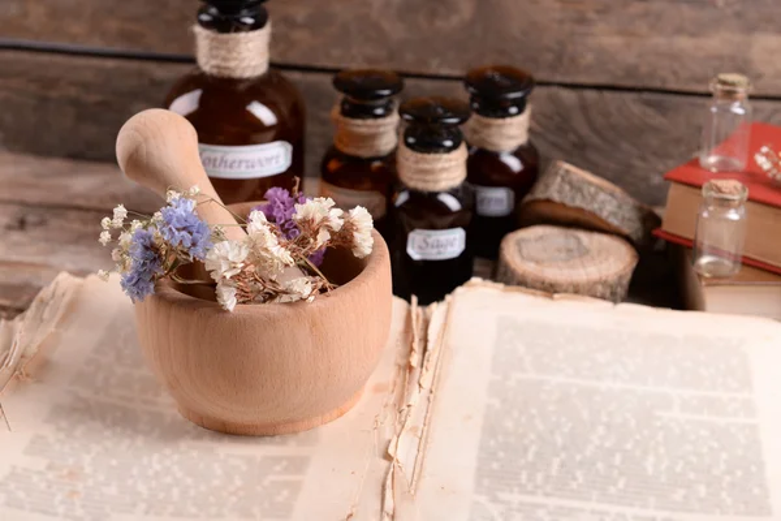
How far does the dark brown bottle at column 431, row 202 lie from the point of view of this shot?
around 90.3 cm

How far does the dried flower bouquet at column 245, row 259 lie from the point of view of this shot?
around 74.4 cm

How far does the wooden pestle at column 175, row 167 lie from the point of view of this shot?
around 79.4 cm

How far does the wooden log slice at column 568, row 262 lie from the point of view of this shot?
around 91.7 cm

